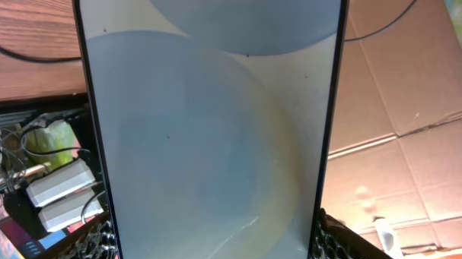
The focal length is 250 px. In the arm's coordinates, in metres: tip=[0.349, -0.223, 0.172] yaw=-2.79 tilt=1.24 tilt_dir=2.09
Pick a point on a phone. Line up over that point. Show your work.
Phone: pixel (212, 71)
Going straight down, the gripper lands at: (216, 224)
Offset right in the image ≈ 0.021 m
Offset up in the image ≈ 0.018 m
Image right, in the arm's axes = (cos(yaw), sin(yaw)) = (cos(-2.79), sin(-2.79)) = (-0.939, -0.344)
Image up, in the arm's axes = (-sin(yaw), cos(yaw)) = (0.344, -0.939)
Move = offset right * image right + offset up * image up = 0.021 * (-0.939, -0.344) + 0.018 * (0.344, -0.939) = (-0.014, -0.024) m
New position = tip + move = (0.349, -0.223) + (-0.014, -0.024) = (0.335, -0.247) m
Length of the move = sqrt((-0.014)^2 + (-0.024)^2) = 0.028 m
Lined up before the move (within 0.02 m)? 0.028 >= 0.02, so no
